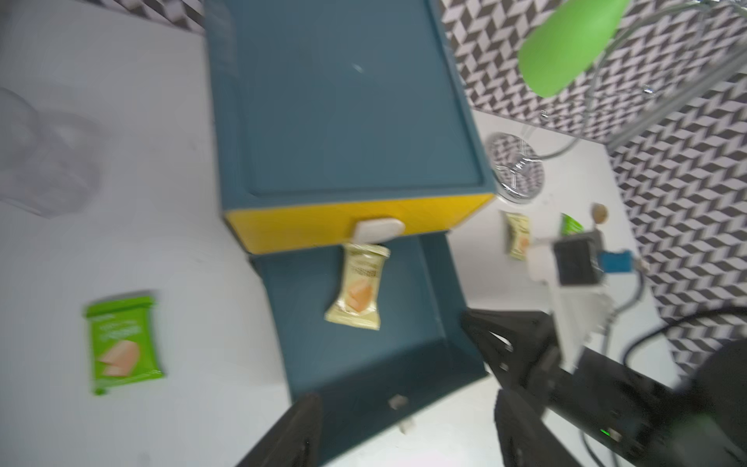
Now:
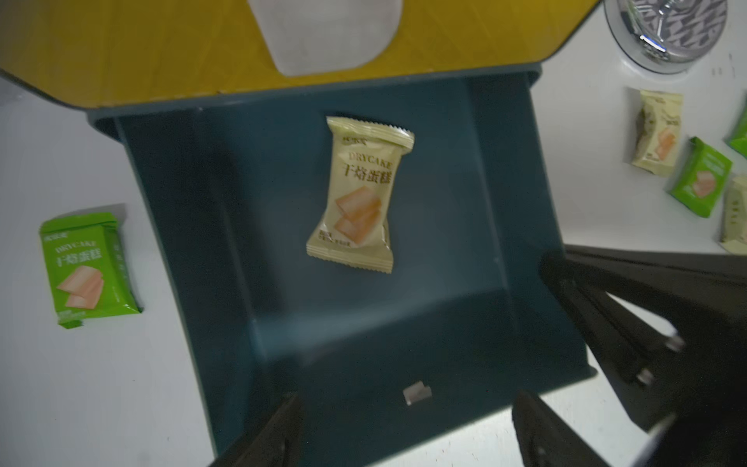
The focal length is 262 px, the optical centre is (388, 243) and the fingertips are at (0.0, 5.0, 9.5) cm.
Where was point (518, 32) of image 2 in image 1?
[440, 219]
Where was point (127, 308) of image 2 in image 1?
[156, 373]
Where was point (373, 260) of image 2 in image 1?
[367, 322]
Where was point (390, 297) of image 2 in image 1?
[378, 344]
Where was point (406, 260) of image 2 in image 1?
[387, 321]
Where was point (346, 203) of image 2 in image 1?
[353, 289]
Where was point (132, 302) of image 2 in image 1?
[159, 369]
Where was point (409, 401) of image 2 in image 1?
[394, 407]
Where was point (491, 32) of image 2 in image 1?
[425, 219]
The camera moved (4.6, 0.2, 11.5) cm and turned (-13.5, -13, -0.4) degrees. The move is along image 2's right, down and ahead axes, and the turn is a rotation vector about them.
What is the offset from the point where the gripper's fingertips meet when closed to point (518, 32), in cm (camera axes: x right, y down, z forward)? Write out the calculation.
Match in image 1: (440, 219)
Lens distortion: small
With the camera's turn undone = (440, 219) rotated by (13.5, 13, 0.4) degrees = (511, 150)
Disparity in y = 150 − 32 = 118 px
Pixels from centre = 150 − 243 = -93 px
Depth = (focal length × move down − pixels from centre × move ahead) / disparity = (262 × 0.2 − (-93) × 11.5) / 118 = (52.4 − (-1069.5)) / 118 = 1121.9 / 118 = 9.5 cm
Right of the camera ≈ 4.7 cm
Down from the camera ≈ -7.2 cm
From the fingertips = (right, down, depth) − fingertips = (4.7, -7.2, 9.5) − (0.0, 5.0, 9.5) = (4.7, -12.2, 0.0) cm
Between the fingers? no
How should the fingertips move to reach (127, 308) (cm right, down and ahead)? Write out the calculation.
Match in image 1: (156, 373)
Lens distortion: small
With the camera's turn undone = (156, 373) rotated by (13.5, 13, 0.4) degrees = (257, 289)
Disparity in x = 257 − 127 = 130 px
Pixels from centre = 257 − 388 = -131 px
Depth = (focal length × move right − pixels from centre × move ahead) / disparity = (262 × 4.6 − (-131) × 11.5) / 130 = (1205.2 − (-1506.5)) / 130 = 2711.7 / 130 = 20.9 cm
Right of the camera ≈ -21.0 cm
Down from the camera ≈ 4.8 cm
From the fingertips = (right, down, depth) − fingertips = (-21.0, 4.8, 20.9) − (0.0, 5.0, 9.5) = (-21.0, -0.2, 11.4) cm
Between the fingers? no
